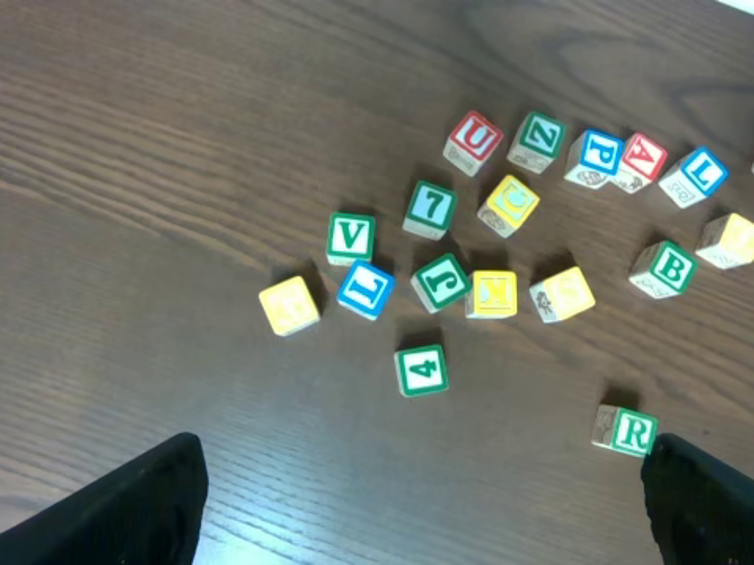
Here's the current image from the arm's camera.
Q: If this photo were mirrored left to right, would the yellow cube located at column 492, row 303 end up on the right half?
A: no
Q: Would the yellow cube located at column 492, row 303 be cut away before the middle if you cropped the photo bit by bit from its right side?
A: yes
